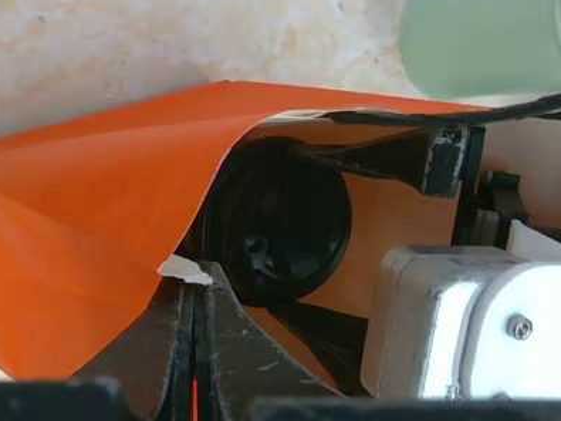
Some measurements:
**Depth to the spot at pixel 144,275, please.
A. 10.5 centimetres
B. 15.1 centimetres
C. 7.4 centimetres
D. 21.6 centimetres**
B.

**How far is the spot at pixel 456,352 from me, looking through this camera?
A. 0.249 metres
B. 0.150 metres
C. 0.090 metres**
B.

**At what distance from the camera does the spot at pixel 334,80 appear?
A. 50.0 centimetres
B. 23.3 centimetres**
A.

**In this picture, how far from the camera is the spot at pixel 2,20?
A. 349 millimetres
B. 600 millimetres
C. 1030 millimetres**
A.

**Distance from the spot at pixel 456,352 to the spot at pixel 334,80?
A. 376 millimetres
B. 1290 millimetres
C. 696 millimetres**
A.

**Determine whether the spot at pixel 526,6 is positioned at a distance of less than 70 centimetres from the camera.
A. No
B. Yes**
B.

